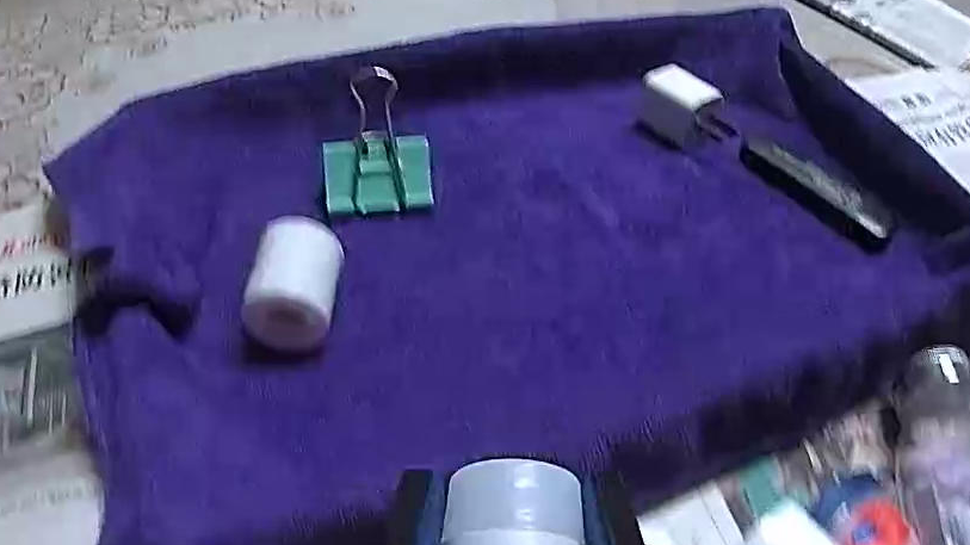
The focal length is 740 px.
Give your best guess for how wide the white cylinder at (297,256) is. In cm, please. It's about 3 cm across.
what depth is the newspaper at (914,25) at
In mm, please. I'd estimate 498 mm.
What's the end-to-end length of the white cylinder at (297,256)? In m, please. 0.04 m, roughly.
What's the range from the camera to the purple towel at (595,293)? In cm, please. 26 cm.
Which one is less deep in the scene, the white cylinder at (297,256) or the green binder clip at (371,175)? The nearer one is the white cylinder.
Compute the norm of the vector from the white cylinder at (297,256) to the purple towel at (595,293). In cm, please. About 10 cm.
